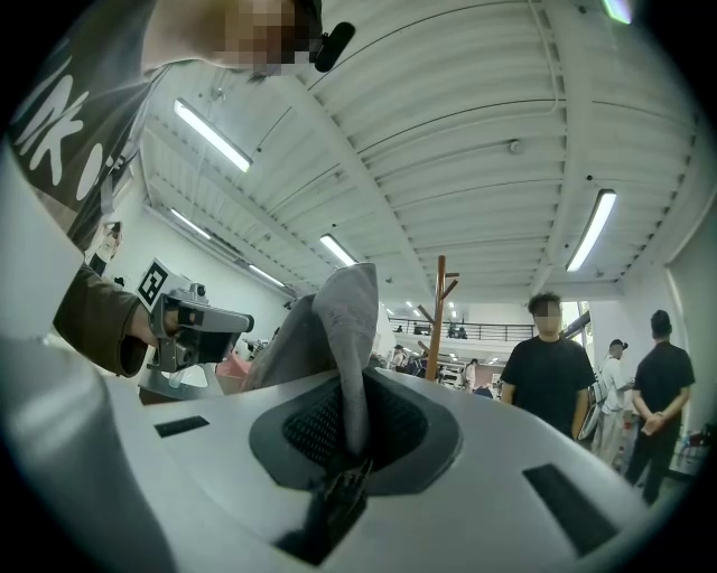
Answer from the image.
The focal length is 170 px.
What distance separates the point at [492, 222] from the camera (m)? 1.585 meters
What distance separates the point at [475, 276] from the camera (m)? 2.584 meters
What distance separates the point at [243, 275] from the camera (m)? 4.519 meters
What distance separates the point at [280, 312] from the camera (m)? 5.404 meters
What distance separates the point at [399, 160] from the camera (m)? 1.357 meters
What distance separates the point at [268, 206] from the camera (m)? 2.401 meters
